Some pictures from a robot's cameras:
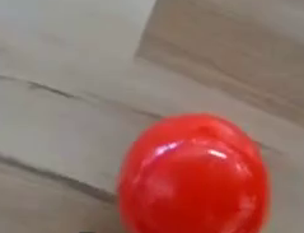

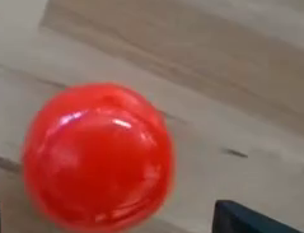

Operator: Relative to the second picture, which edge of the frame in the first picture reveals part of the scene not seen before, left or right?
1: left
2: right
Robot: 1
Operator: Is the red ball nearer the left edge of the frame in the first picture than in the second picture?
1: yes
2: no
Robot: 2
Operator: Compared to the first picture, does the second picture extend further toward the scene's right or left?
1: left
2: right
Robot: 2
